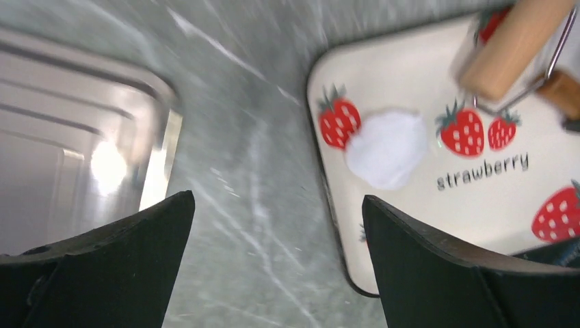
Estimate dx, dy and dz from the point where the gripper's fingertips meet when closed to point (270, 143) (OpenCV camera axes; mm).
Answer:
(-12, -39, 143)

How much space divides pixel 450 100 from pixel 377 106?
0.256 ft

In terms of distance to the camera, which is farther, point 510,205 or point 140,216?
point 510,205

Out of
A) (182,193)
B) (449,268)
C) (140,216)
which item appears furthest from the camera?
(182,193)

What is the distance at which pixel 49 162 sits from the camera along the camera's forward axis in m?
0.273

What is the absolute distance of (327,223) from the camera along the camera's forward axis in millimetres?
314

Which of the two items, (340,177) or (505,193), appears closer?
(340,177)

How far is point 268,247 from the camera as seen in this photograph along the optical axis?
31.3 cm

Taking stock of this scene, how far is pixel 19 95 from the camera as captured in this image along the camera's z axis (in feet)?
0.851

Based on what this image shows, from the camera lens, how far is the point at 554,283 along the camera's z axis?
0.043 meters

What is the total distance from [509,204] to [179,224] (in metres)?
0.357

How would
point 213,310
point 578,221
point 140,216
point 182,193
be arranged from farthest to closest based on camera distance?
point 578,221, point 213,310, point 182,193, point 140,216

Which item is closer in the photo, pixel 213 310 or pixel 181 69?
pixel 181 69

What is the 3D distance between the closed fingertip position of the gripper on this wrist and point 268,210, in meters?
0.159

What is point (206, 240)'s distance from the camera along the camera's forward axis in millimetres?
305

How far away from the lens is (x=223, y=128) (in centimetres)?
28.5

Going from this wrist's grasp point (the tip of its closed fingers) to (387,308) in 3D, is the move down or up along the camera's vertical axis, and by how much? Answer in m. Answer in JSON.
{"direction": "down", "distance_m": 0.037}

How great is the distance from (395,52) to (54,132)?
33.0 centimetres

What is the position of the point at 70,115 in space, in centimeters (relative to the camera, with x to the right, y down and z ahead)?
(-20.0, -4.6, 26.7)

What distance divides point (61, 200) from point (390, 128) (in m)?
0.329

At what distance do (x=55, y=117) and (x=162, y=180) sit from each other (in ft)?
0.356

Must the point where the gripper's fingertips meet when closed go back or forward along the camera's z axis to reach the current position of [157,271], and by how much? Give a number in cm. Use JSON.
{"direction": "back", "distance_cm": 4.0}

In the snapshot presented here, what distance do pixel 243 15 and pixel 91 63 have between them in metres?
0.141

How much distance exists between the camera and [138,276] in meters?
0.096

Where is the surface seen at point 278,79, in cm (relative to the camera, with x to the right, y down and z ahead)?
(-1.1, -8.2, 28.2)

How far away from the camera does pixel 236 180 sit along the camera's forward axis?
11.65 inches

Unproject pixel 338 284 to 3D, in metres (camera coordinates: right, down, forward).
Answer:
(0.056, 0.133, 0.330)
